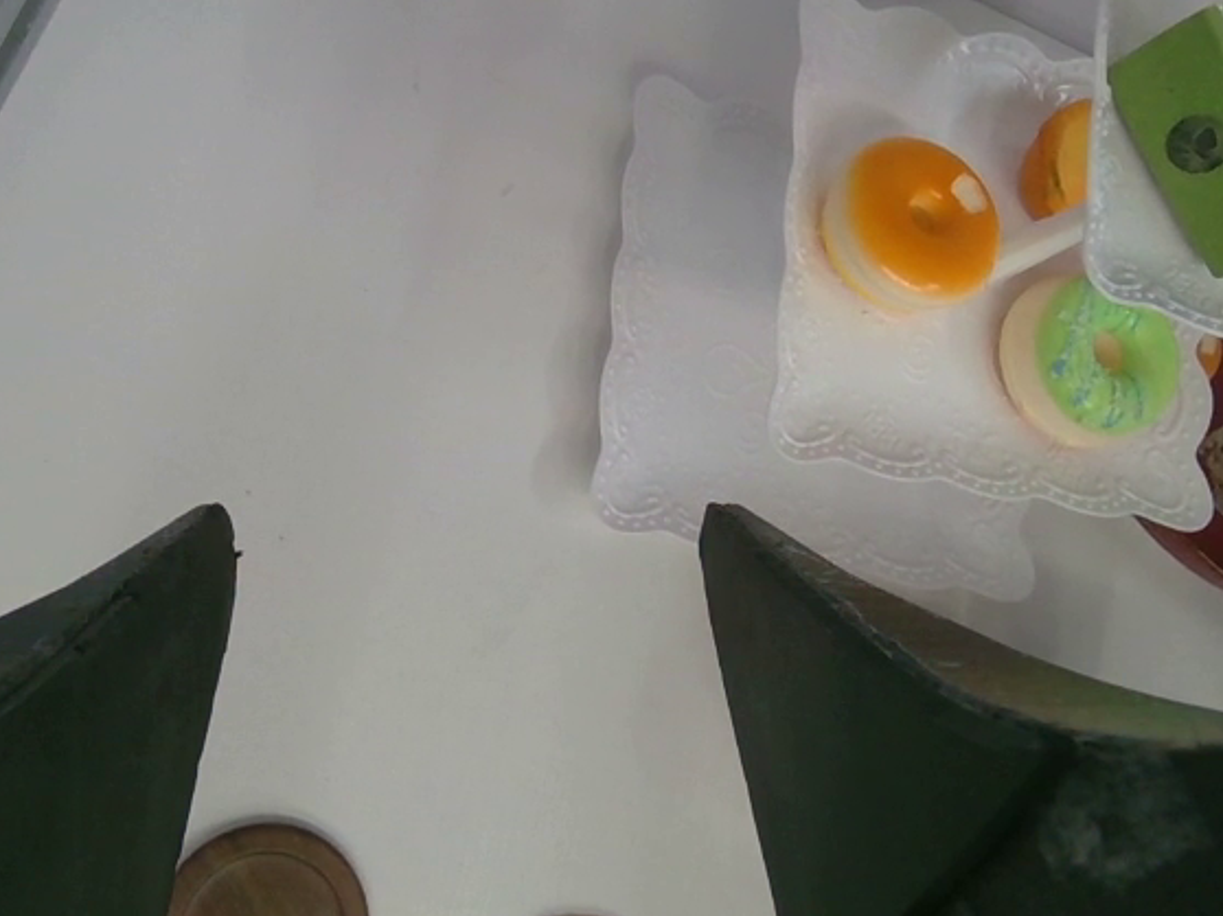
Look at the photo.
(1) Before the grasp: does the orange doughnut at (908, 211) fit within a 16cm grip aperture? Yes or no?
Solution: Yes.
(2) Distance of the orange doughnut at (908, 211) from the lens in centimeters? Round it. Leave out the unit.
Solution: 35
